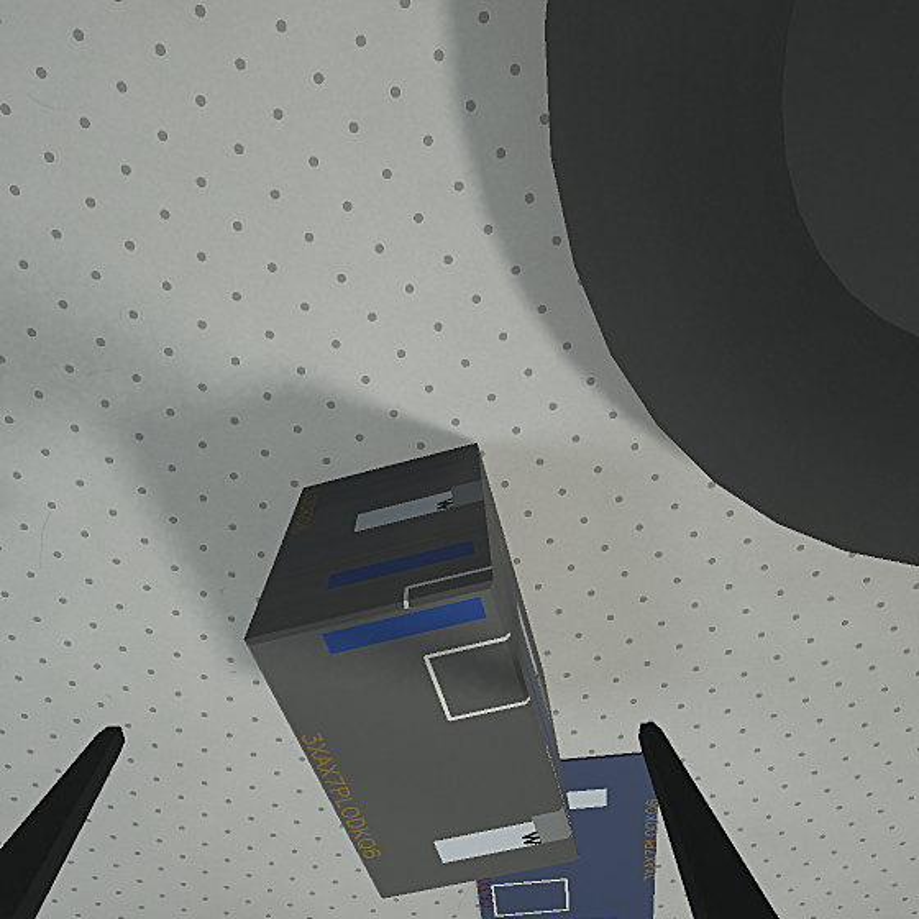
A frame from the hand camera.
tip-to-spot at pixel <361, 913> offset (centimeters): 1.8 left, 13.5 down, 5.1 forward
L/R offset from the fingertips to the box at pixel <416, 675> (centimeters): 0.5 right
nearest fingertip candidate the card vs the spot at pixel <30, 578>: spot at pixel <30, 578>
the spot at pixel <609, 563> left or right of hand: right
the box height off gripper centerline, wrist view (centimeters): 0.9 up
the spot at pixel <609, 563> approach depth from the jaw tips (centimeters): 5.3
